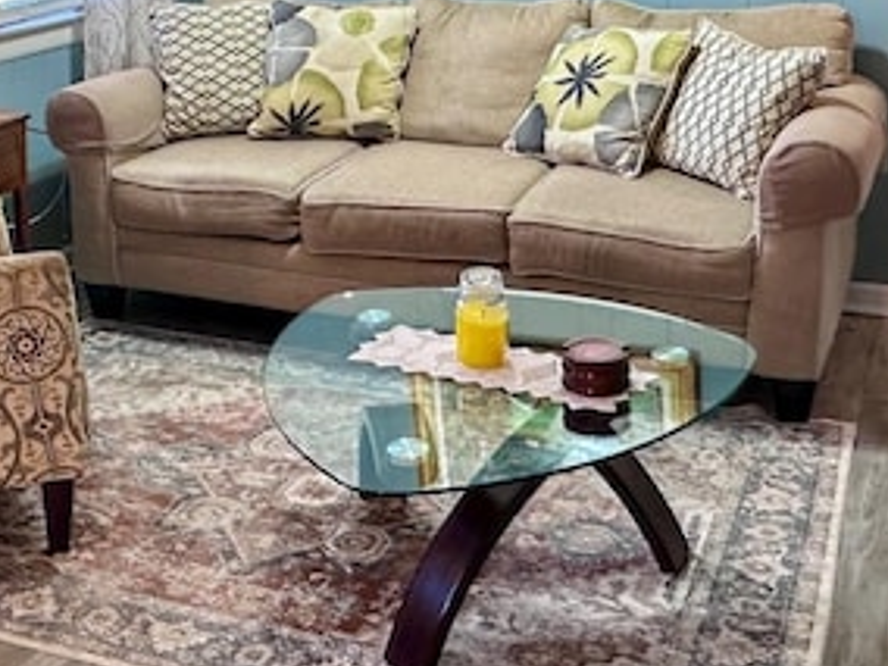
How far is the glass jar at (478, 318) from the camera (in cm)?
262.3
